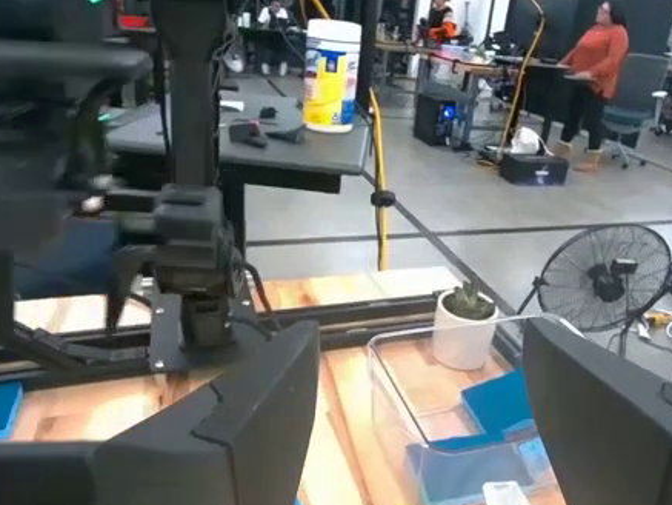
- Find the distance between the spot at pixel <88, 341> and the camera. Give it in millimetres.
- Approx. 597 millimetres.
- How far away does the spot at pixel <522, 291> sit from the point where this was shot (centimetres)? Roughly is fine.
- Approx. 260 centimetres.
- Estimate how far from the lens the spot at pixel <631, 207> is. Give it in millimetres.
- Approx. 3982 millimetres.
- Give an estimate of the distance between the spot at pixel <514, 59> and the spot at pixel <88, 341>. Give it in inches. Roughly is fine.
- Approx. 189 inches.
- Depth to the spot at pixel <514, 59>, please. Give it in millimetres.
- Approx. 4537 millimetres.
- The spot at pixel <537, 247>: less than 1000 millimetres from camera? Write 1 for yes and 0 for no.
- 0
